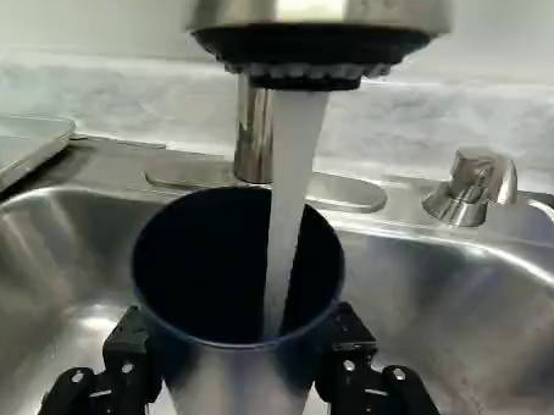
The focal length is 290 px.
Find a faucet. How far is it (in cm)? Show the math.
Location: (483, 176)
Edge pixels: (452, 225), (501, 153)
Apparent size = √((501 - 452)² + (225 - 153)²) = 87 px
True size ≈ 7.1 cm
Distance = focal length · true size / apparent size = 290 · 7.1 / 87 = 23.7 cm
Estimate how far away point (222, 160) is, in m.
0.36
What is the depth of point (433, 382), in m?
0.33
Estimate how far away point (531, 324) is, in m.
0.24
